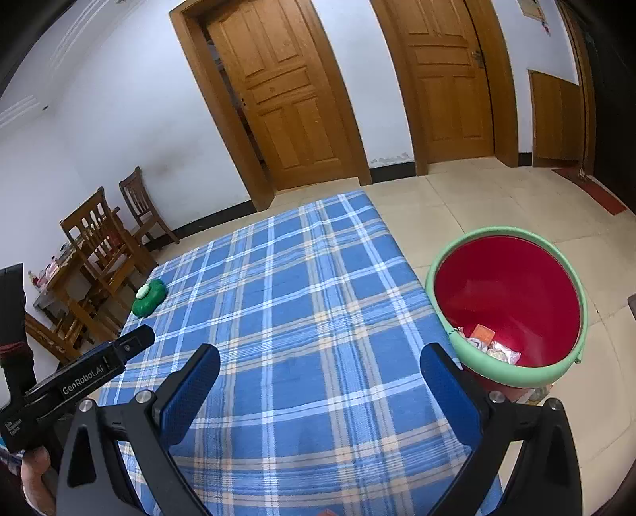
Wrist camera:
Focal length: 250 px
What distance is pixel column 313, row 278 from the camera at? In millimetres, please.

I'd estimate 322 millimetres.

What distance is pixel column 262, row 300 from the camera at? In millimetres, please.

I'd estimate 325 millimetres.

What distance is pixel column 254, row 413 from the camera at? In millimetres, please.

I'd estimate 206 millimetres.

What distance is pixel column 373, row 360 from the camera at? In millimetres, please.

I'd estimate 213 millimetres.

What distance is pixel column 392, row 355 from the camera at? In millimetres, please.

I'd estimate 209 millimetres.

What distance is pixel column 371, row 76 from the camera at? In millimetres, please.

I'd estimate 1168 millimetres.

